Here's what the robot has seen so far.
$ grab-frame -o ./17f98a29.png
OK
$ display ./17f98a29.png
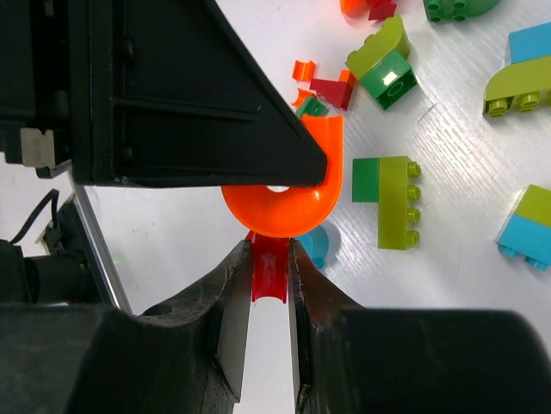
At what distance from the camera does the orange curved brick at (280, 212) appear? 13.9 centimeters.
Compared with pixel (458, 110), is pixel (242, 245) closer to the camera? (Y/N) Y.
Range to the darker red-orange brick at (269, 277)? 14.7 centimeters.
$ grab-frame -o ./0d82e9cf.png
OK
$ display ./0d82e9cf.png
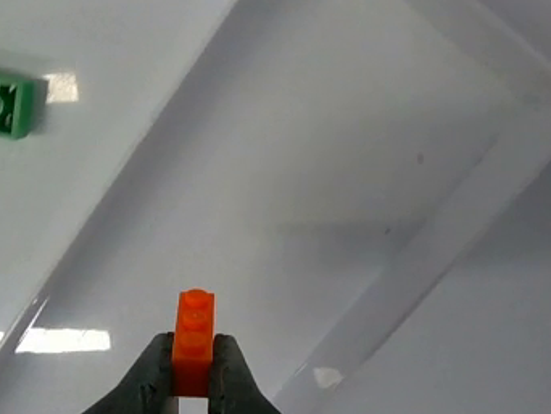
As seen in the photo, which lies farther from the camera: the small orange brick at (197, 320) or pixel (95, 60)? Pixel (95, 60).
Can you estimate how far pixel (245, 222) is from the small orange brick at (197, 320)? 6.2 centimeters.
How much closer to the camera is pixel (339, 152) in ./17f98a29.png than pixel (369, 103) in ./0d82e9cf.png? 4.7 centimeters.
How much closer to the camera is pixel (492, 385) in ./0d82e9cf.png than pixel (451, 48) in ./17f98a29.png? 4.3 centimeters.
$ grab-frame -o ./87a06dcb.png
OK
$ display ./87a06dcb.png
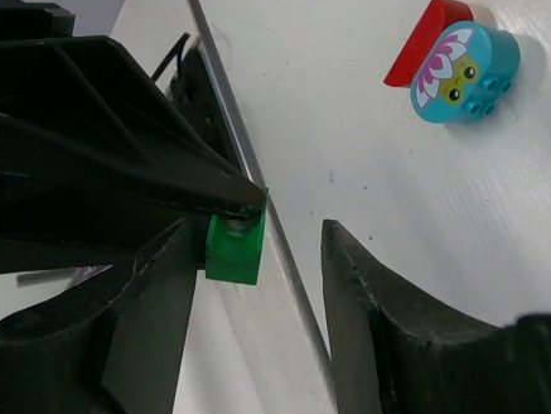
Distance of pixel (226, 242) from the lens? 14.5 centimeters.
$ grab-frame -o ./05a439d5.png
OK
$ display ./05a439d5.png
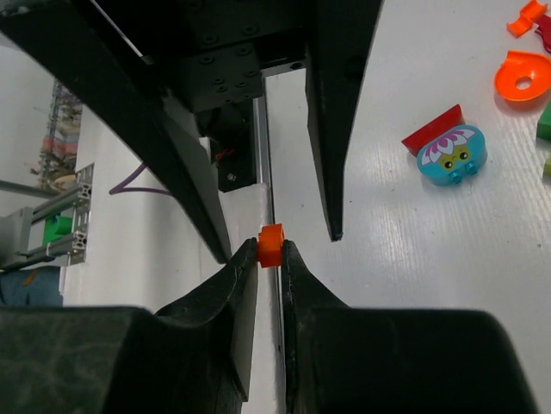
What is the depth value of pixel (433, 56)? 38.5 centimeters.
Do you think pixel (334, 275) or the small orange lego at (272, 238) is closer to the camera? The small orange lego at (272, 238).
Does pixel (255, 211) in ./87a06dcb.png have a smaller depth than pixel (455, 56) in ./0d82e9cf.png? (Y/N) Y.
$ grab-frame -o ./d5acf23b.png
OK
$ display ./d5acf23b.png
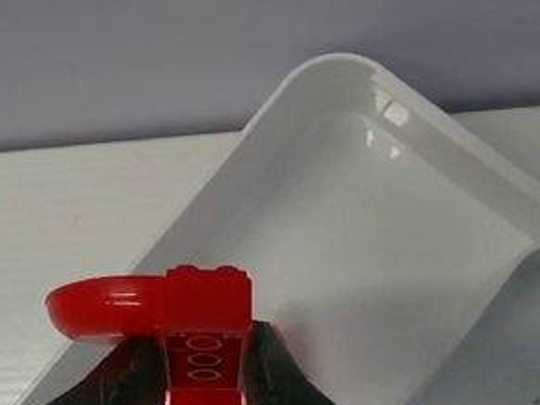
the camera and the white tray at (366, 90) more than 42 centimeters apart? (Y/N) N.
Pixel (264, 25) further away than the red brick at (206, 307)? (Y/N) Y.
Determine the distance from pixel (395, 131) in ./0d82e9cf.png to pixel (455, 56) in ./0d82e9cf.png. 2.4 centimeters.
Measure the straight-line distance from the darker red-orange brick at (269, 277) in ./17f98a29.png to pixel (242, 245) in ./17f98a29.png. 2.2 centimeters.
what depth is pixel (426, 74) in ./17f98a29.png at 25.1 centimeters.
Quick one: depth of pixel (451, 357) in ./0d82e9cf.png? 19.7 centimeters.
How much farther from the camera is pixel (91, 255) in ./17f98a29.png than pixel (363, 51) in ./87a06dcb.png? 5.9 centimeters.
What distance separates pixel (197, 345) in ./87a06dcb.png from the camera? 64.4 centimeters.
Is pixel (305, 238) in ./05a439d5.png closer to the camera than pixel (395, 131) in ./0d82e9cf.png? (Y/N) N.
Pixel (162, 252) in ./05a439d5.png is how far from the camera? 60.1 centimeters.
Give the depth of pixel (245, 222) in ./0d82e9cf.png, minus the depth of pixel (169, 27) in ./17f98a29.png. 8.6 centimeters.
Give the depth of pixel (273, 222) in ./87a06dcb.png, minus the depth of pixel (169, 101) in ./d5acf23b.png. 25.0 centimeters.
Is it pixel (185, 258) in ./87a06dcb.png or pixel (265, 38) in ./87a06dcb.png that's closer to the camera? Pixel (185, 258) in ./87a06dcb.png.
